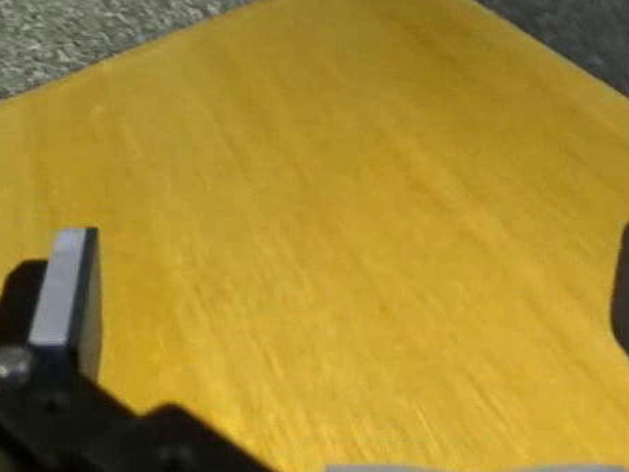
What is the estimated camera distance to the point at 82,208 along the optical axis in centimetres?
89.8

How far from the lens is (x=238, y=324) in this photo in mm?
710

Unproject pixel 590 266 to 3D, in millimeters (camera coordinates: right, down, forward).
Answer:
(181, 18, 675)

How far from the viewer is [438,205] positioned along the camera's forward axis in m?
0.766

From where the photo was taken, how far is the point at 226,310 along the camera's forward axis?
72.8 centimetres

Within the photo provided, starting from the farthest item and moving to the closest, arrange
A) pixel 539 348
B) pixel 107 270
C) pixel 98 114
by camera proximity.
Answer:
pixel 98 114, pixel 107 270, pixel 539 348

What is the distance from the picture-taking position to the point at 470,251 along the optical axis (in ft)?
2.348

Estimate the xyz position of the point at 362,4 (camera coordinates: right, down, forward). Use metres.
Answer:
(0.055, -0.268, 1.096)

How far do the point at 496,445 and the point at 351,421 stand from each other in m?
0.088

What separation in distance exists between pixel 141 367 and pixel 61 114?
0.473 m

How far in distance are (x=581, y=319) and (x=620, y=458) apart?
10.9cm

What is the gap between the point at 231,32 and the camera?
112.6 centimetres

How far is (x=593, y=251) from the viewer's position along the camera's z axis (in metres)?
0.687

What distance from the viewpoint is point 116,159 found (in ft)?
3.134

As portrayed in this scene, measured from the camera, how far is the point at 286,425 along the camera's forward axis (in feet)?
2.052

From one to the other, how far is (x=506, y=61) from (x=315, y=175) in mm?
221

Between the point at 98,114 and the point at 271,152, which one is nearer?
the point at 271,152

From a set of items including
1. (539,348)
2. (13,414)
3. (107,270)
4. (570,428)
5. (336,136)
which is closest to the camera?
(13,414)

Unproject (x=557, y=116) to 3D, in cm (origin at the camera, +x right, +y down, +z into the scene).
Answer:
(19.9, -10.1, 82.4)

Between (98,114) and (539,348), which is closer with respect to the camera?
(539,348)

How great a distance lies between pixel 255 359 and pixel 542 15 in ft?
2.785

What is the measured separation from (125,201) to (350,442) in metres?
0.381
